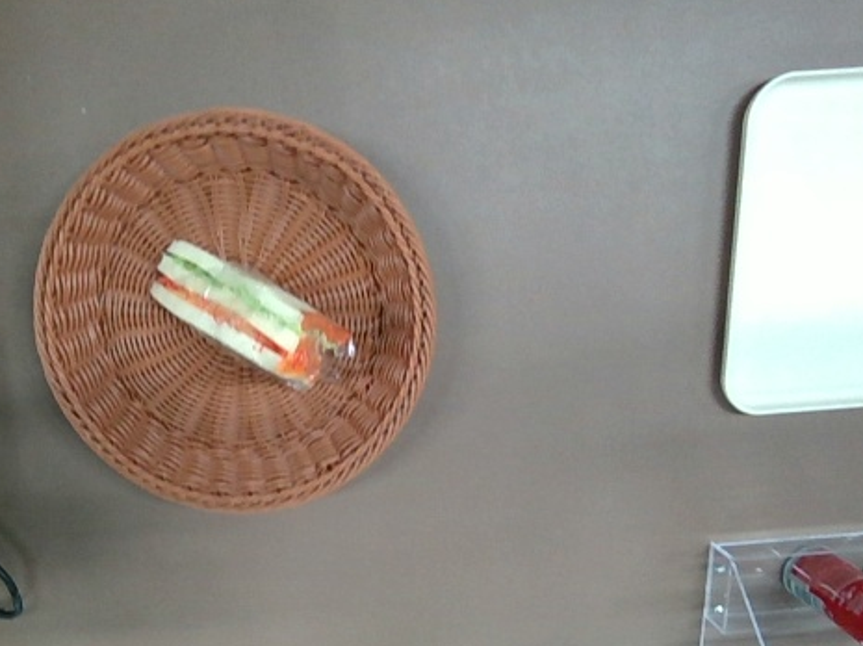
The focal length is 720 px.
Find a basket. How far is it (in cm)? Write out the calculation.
Location: (255, 186)
Endpoints: (34, 310), (435, 310)
Apparent span = 435 - 34 = 401 px
Real span: about 29.3 cm
Distance = focal length * real span / apparent span = 720 * 29.3 / 401 = 52.6 cm
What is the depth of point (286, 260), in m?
0.554
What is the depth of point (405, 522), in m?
0.635
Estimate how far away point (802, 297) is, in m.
0.586
